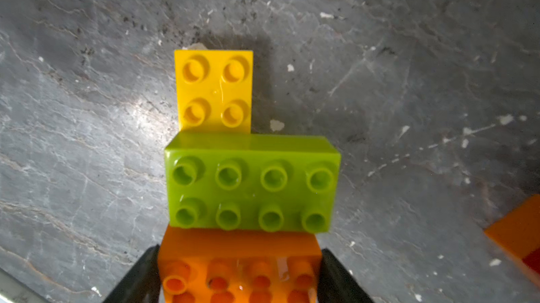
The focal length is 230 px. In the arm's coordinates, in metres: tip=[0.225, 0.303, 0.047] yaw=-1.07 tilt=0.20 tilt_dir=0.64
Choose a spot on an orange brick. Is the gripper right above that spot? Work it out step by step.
Orange brick: pixel (236, 271)
Going straight down, the gripper lands at: (243, 259)
Error right in the picture: about -0.003 m
Error up in the picture: about 0.003 m
Picture right, in the arm's axes = (cos(yaw), sin(yaw)) = (cos(-1.07), sin(-1.07)) = (0.480, -0.877)
Picture up, in the arm's axes = (-sin(yaw), cos(yaw)) = (0.877, 0.480)
Move = error right * picture right + error up * picture up = -0.003 * (0.480, -0.877) + 0.003 * (0.877, 0.480) = (0.001, 0.004) m
New position = tip + move = (0.225, 0.303) + (0.001, 0.004) = (0.226, 0.307) m
Length of the move = sqrt(0.001^2 + 0.004^2) = 0.004 m
Lined up (within 0.02 m)? 0.004 < 0.02, so yes
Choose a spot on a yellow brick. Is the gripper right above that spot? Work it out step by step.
Yellow brick: pixel (213, 73)
Going straight down, the gripper lands at: (243, 259)
Error right in the picture: about -0.013 m
Error up in the picture: about 0.071 m
Picture right, in the arm's axes = (cos(yaw), sin(yaw)) = (cos(-1.07), sin(-1.07)) = (0.480, -0.877)
Picture up, in the arm's axes = (-sin(yaw), cos(yaw)) = (0.877, 0.480)
Move = error right * picture right + error up * picture up = -0.013 * (0.480, -0.877) + 0.071 * (0.877, 0.480) = (0.056, 0.045) m
New position = tip + move = (0.225, 0.303) + (0.056, 0.045) = (0.281, 0.348) m
Length of the move = sqrt(0.056^2 + 0.045^2) = 0.072 m
Lined up (within 0.02 m)? 0.072 >= 0.02, so no
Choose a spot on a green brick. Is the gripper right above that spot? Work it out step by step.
Green brick: pixel (243, 180)
Going straight down, the gripper lands at: (243, 259)
Error right in the picture: about -0.001 m
Error up in the picture: about 0.034 m
Picture right, in the arm's axes = (cos(yaw), sin(yaw)) = (cos(-1.07), sin(-1.07)) = (0.480, -0.877)
Picture up, in the arm's axes = (-sin(yaw), cos(yaw)) = (0.877, 0.480)
Move = error right * picture right + error up * picture up = -0.001 * (0.480, -0.877) + 0.034 * (0.877, 0.480) = (0.029, 0.017) m
New position = tip + move = (0.225, 0.303) + (0.029, 0.017) = (0.254, 0.320) m
Length of the move = sqrt(0.029^2 + 0.017^2) = 0.034 m
Lined up (within 0.02 m)? 0.034 >= 0.02, so no
